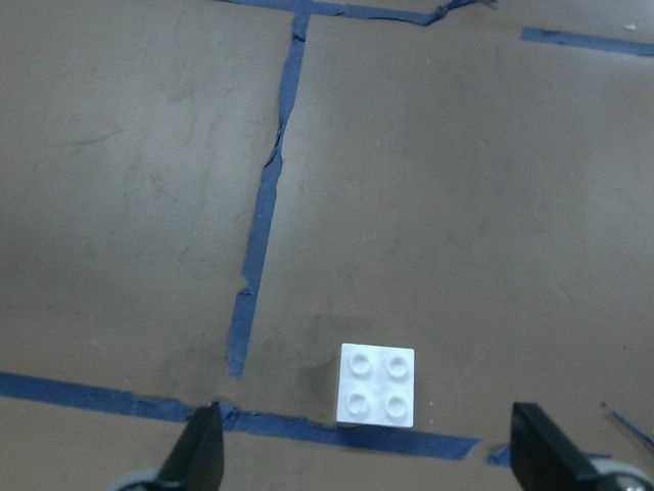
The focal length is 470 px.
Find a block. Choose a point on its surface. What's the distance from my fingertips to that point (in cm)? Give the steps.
Where the fingertips would meet: at (365, 420), depth ≈ 16.0 cm
Block: at (375, 377), depth ≈ 19.9 cm
Forward = object depth - fingertip depth = 19.9 - 16.0 = 3.9 cm
Right of the fingertips ≈ 0.7 cm
Down from the fingertips ≈ -0.3 cm
Distance = √(forward² + right² + down²) = √(3.9² + 0.7² + (-0.3)²) = 4.0 cm
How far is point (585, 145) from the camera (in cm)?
26.3
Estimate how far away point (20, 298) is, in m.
0.226
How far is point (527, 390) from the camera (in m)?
0.217
